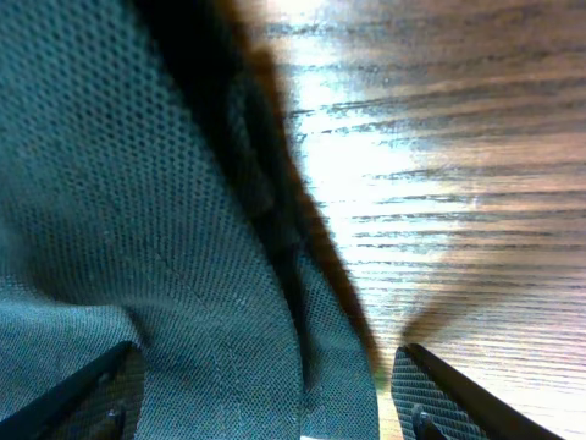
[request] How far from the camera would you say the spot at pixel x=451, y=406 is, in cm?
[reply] ~6.9 centimetres
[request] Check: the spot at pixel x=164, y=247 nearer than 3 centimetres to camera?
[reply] No
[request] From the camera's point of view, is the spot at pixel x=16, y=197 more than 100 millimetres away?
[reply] No
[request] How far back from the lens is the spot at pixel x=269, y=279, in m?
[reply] ~0.077 metres
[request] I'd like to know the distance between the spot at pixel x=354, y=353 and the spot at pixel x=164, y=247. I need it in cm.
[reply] ~5.5 centimetres
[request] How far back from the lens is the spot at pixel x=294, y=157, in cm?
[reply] ~6.4 centimetres
